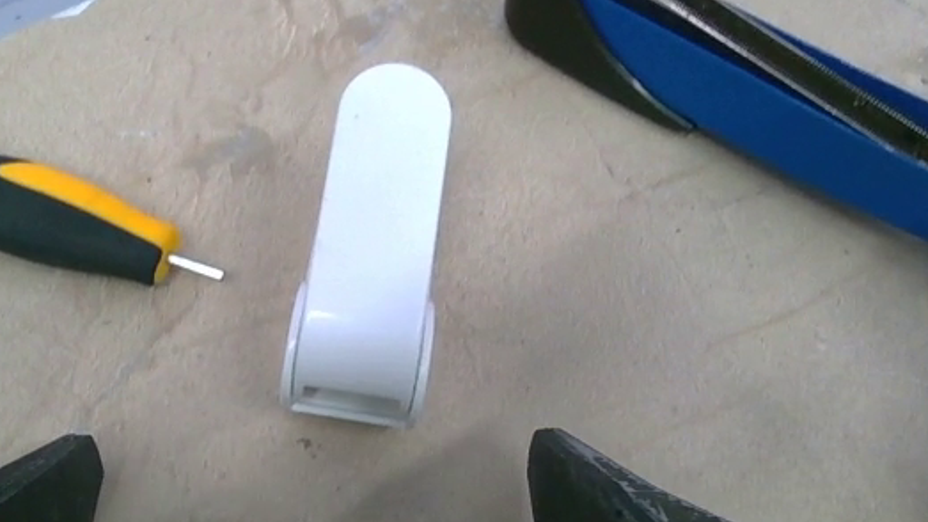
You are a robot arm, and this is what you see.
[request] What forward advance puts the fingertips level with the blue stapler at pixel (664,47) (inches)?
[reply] 3.7 in.
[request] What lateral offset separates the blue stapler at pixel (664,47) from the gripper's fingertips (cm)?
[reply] Right by 8.5 cm.
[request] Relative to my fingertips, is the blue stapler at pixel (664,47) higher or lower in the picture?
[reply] Higher.
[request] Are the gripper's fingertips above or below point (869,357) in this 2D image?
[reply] Below.
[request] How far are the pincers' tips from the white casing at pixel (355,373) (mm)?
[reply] 20 mm.
